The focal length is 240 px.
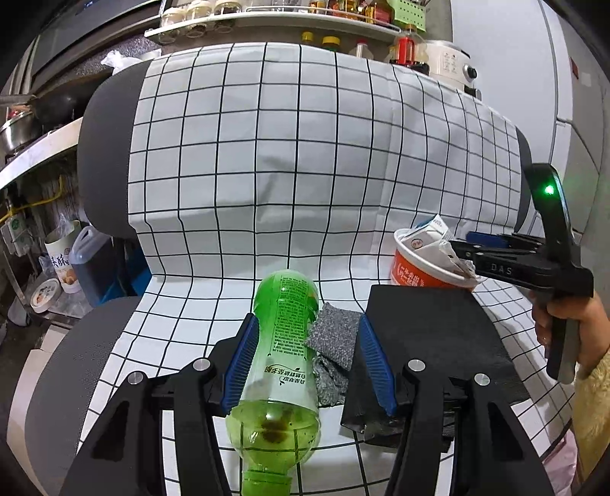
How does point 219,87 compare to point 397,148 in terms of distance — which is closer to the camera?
point 219,87

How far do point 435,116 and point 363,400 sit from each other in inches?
14.81

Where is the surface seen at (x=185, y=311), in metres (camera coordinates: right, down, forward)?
(-0.158, 0.066, 0.272)

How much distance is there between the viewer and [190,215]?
0.836ft

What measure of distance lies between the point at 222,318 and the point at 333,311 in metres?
0.147

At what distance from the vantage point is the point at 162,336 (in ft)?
0.750

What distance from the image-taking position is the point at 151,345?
21.2 cm

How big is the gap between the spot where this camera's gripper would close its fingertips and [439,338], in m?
0.109

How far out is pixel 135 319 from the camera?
23.9 centimetres

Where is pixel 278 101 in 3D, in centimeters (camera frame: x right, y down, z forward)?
(-3.4, -18.7, 23.0)

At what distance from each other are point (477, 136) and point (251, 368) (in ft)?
1.537

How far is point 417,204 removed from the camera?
1.041 ft

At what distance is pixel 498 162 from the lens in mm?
304

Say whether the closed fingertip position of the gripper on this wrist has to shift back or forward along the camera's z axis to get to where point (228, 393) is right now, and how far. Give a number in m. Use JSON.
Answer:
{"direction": "back", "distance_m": 0.063}

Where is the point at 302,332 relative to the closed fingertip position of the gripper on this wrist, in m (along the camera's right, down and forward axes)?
(-0.004, 0.021, 0.048)

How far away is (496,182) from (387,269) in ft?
0.915

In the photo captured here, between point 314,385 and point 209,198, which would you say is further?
point 209,198

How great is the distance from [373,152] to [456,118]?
0.187m

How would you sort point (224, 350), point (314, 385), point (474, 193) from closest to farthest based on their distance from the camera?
point (224, 350) → point (314, 385) → point (474, 193)

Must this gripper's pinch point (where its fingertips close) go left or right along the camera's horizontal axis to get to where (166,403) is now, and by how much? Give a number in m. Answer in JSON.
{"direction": "left", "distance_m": 0.049}

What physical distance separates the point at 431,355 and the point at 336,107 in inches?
10.89

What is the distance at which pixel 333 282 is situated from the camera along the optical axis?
0.341 meters

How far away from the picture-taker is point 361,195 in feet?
0.967

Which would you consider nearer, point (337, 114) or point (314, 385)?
point (314, 385)

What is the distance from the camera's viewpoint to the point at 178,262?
301 millimetres

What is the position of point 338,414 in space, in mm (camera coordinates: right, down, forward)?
(26, 130, 167)

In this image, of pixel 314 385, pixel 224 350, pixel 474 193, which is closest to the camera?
pixel 224 350
